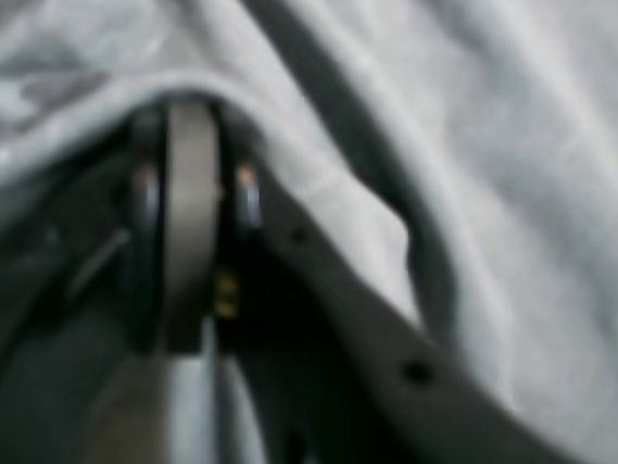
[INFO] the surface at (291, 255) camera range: 8.4cm
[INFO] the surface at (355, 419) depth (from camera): 6.8cm
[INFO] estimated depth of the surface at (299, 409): 8.1cm
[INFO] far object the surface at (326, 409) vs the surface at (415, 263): The surface at (415, 263)
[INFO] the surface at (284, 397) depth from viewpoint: 8.6cm
